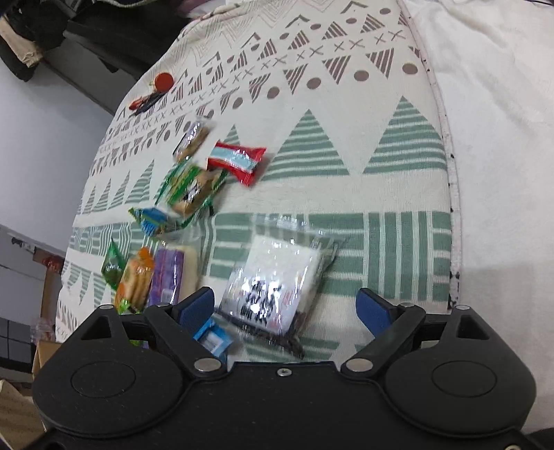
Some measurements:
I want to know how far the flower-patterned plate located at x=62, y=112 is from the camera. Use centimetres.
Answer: No flower-patterned plate visible
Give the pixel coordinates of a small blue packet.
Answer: x=211, y=338
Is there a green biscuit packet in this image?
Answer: Yes
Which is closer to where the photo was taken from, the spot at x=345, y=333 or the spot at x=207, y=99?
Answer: spot at x=345, y=333
